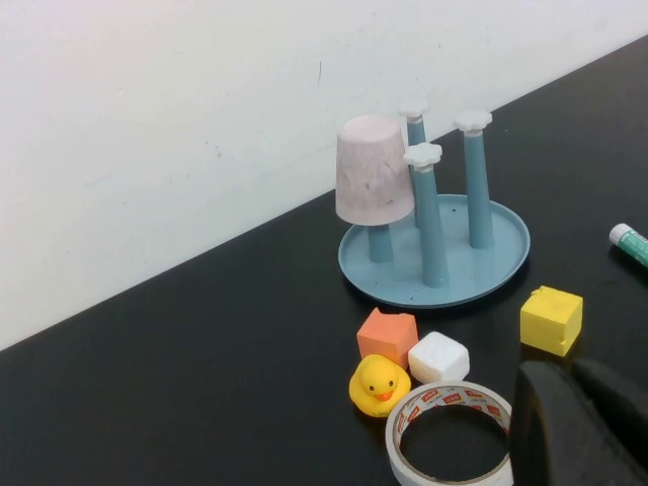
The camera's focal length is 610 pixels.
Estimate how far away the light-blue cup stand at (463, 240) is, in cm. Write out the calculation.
True size ~ 12.3 cm
Edges: (415, 193), (506, 282)
Apparent size = sqrt((506 - 415)**2 + (282 - 193)**2) = 127 px
Depth = focal length * true size / apparent size = 610 * 12.3 / 127 = 59.1 cm
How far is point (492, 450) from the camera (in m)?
0.43
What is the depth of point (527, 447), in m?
0.10
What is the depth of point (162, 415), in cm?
50.5
